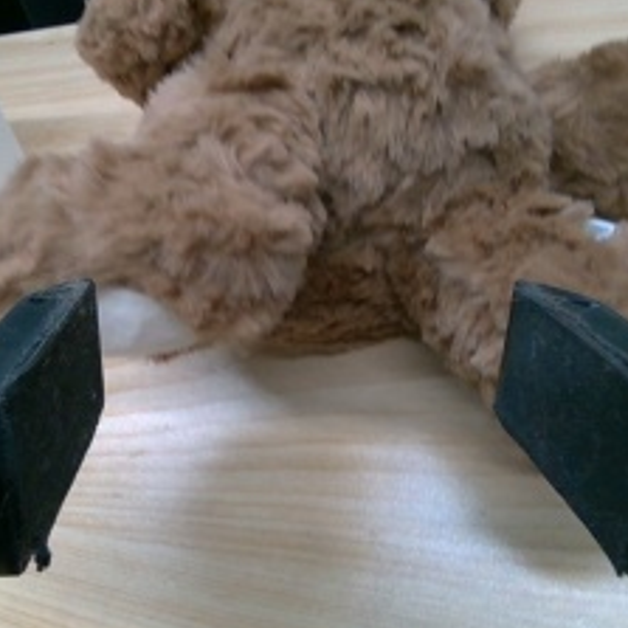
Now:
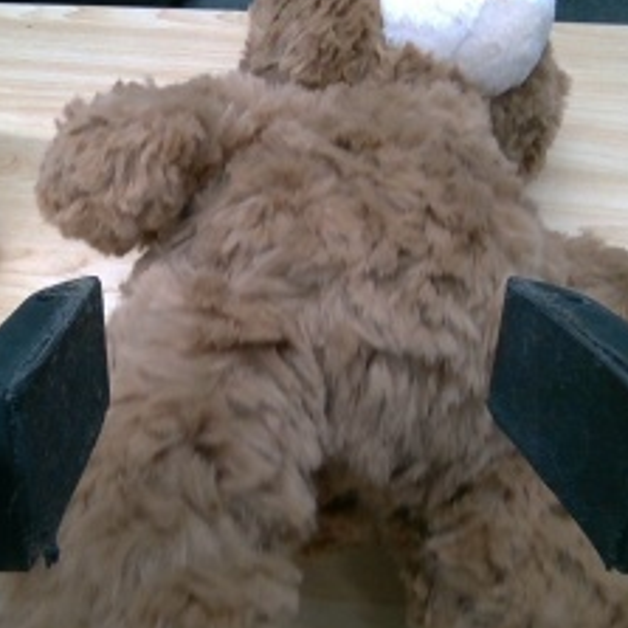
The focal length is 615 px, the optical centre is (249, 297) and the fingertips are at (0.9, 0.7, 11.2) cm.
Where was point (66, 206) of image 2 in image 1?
[101, 41]
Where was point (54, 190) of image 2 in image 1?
[91, 33]
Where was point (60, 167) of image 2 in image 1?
[94, 12]
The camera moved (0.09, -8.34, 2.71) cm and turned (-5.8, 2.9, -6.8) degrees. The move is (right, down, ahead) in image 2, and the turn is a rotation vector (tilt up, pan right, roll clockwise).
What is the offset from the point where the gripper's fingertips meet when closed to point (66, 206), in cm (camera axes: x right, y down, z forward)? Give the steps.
In image 1: (101, 41)
Lens distortion: small
With the camera's turn undone = (101, 41) rotated by (5.8, -2.9, 6.8) degrees = (97, -58)
Disparity in y = -58 − 206 = -264 px
Pixels from centre = -58 − 297 = -355 px
Depth = (focal length × move down − pixels from centre × move ahead) ÷ disparity = (615 × (-8.34) − (-355) × 2.71) ÷ (-264) = (-5129.1 − (-962.05)) ÷ (-264) = -4167.05 ÷ (-264) = 15.8 cm
Right of the camera = (x − centre x) × depth ÷ focal length = (66 − 249) × 15.8 ÷ 615 = -4.7 cm
Down from the camera = (y − centre y) × depth ÷ focal length = (206 − 297) × 15.8 ÷ 615 = -2.3 cm
From the fingertips = (right, down, depth) − fingertips = (-4.7, -2.3, 15.8) − (0.9, 0.7, 11.2) = (-5.6, -3.0, 4.6) cm
Between the fingers? no
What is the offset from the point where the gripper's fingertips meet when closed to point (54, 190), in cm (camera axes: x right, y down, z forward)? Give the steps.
In image 1: (91, 33)
Lens distortion: small
With the camera's turn undone = (91, 33) rotated by (5.8, -2.9, 6.8) degrees = (87, -69)
Disparity in y = -69 − 190 = -259 px
Pixels from centre = -69 − 297 = -366 px
Depth = (focal length × move down − pixels from centre × move ahead) ÷ disparity = (615 × (-8.34) − (-366) × 2.71) ÷ (-259) = (-5129.1 − (-991.86)) ÷ (-259) = -4137.24 ÷ (-259) = 16.0 cm
Right of the camera = (x − centre x) × depth ÷ focal length = (54 − 249) × 16.0 ÷ 615 = -5.1 cm
Down from the camera = (y − centre y) × depth ÷ focal length = (190 − 297) × 16.0 ÷ 615 = -2.8 cm
From the fingertips = (right, down, depth) − fingertips = (-5.1, -2.8, 16.0) − (0.9, 0.7, 11.2) = (-6.0, -3.5, 4.8) cm
Between the fingers? no
